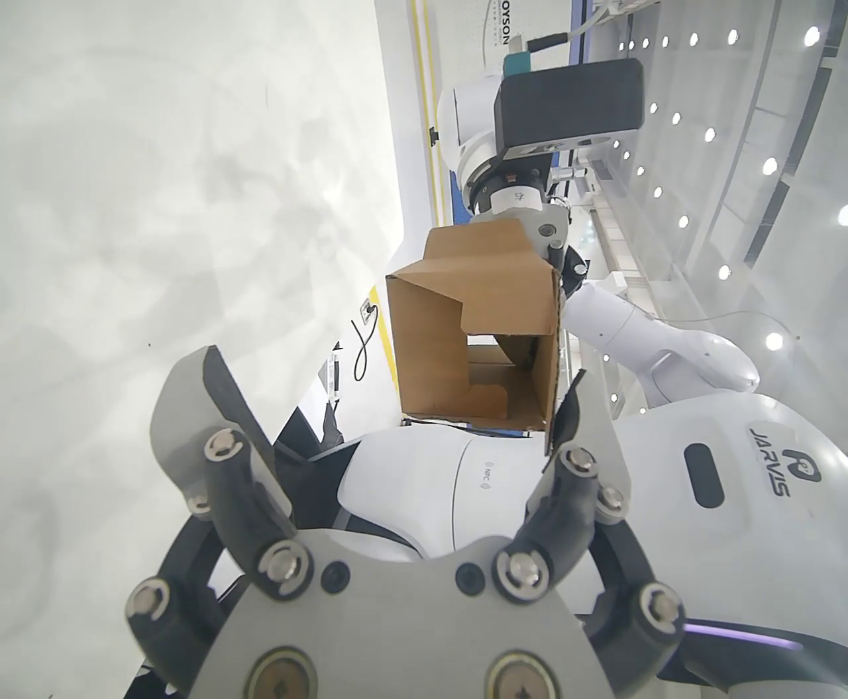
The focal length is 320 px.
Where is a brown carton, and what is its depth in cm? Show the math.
Location: (430, 356)
Edges: (394, 339), (560, 320)
Size in pixels = √((560 − 394)² + (339 − 320)²) = 167 px
Actual size ≈ 7.8 cm
Distance = focal length × actual size ÷ size in pixels = 320 × 7.8 ÷ 167 = 14.9 cm
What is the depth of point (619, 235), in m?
5.88
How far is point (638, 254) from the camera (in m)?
5.58
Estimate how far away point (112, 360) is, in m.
0.20
